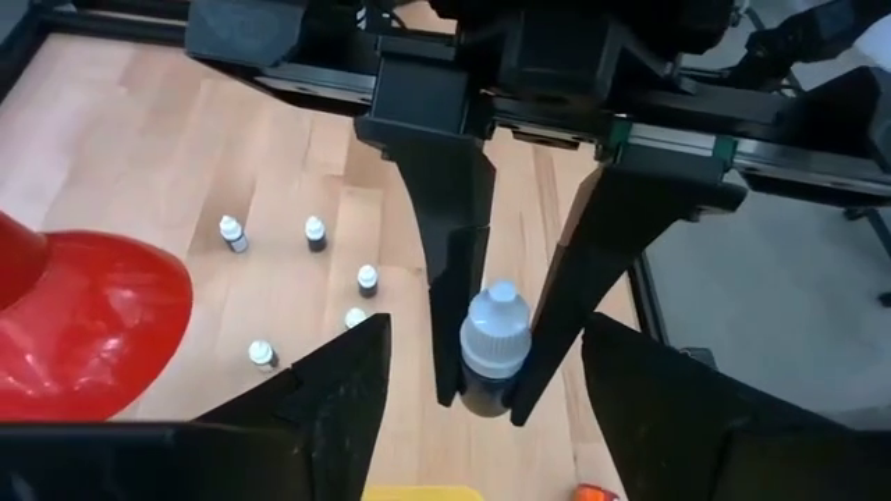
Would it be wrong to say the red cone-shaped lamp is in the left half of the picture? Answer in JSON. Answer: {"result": "no"}
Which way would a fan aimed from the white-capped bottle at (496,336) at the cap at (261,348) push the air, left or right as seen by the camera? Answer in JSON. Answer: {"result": "left"}
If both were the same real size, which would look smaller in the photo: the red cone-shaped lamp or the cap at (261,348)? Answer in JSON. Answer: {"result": "the cap"}
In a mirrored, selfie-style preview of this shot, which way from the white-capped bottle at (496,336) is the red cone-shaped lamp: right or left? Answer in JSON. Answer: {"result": "right"}
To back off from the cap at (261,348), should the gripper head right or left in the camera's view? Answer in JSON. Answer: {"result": "right"}
